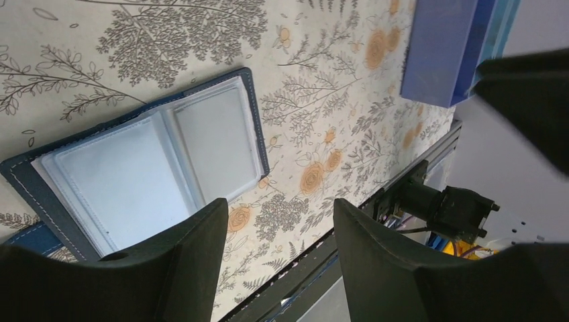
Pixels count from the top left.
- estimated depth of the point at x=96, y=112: 16.4 centimeters
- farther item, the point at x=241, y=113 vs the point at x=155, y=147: The point at x=241, y=113
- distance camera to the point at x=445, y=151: 71.2 centimeters
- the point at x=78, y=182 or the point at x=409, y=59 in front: The point at x=78, y=182
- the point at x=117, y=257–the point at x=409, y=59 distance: 43.1 centimeters
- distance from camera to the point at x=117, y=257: 7.1 centimeters
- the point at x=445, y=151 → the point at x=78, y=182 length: 75.3 centimeters
